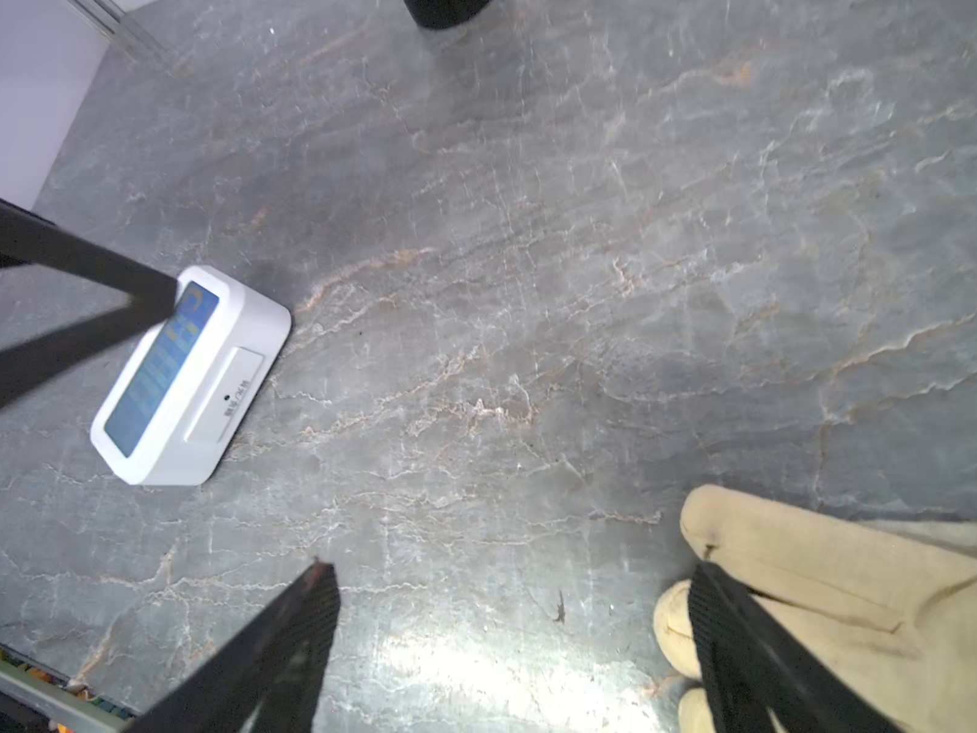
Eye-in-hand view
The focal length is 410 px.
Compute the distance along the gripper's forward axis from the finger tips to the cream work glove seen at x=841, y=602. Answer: Close to 4.2 centimeters.
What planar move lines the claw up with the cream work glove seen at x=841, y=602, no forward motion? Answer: 12.8 centimeters right and 6.4 centimeters down to line up with the cream work glove seen at x=841, y=602.
